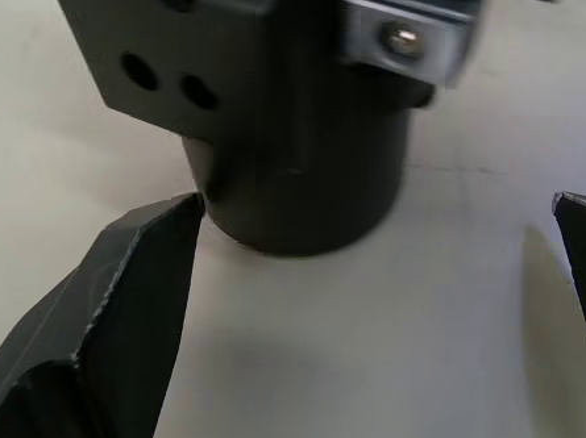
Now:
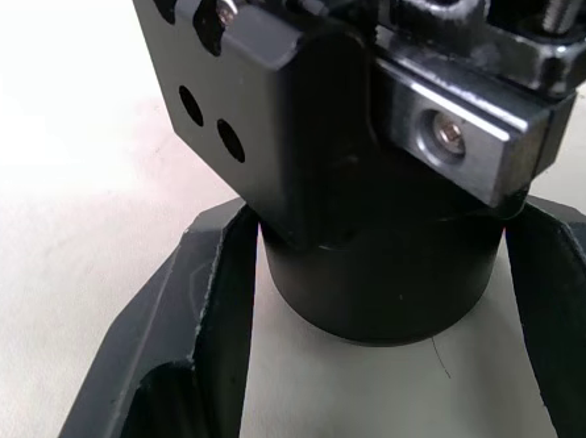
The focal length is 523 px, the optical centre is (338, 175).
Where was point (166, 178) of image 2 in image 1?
hidden
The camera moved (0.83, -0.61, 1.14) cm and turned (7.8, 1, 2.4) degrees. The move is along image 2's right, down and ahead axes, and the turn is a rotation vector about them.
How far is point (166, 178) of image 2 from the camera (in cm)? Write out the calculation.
Match in image 1: hidden, so can't triangulate
Depth ≈ 13.2 cm
